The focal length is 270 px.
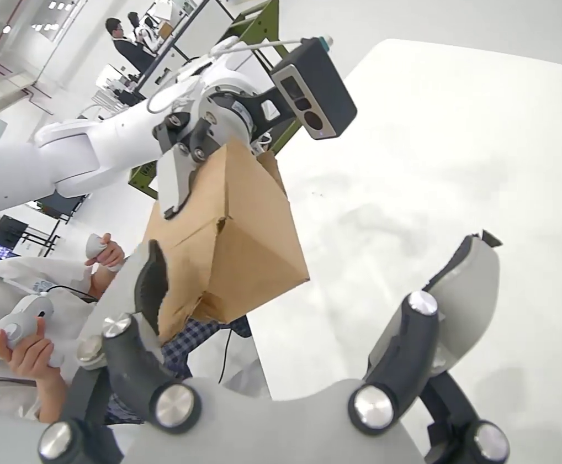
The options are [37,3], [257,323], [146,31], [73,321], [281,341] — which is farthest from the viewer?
[37,3]

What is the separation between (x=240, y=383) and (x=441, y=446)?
2.896 feet

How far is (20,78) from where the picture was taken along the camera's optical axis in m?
4.486

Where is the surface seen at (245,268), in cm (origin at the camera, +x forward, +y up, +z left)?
(14.9, -2.1, 2.0)

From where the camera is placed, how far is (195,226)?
147mm

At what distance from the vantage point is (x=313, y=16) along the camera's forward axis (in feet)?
7.184

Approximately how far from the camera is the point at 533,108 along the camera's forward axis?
0.291 meters

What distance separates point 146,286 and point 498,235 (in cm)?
33.9

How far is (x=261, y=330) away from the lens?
460 mm

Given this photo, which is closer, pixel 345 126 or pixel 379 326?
pixel 345 126

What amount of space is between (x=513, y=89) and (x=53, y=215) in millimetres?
5548

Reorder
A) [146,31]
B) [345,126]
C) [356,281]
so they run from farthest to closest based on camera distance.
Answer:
[146,31], [356,281], [345,126]

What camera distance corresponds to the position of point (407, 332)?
0.073 meters

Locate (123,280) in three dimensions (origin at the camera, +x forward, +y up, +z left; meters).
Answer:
(0.098, -0.018, 0.059)

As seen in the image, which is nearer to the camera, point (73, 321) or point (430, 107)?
point (430, 107)

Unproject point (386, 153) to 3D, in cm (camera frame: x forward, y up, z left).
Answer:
(42.5, 13.0, -17.4)

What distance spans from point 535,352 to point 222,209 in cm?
29.9

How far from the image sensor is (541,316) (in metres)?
0.222

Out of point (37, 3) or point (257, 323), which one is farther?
point (37, 3)

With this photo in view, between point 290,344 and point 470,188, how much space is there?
0.336 m

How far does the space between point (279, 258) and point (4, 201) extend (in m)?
0.422

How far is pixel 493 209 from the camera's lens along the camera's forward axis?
11.22 inches

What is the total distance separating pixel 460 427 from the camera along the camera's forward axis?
0.220ft
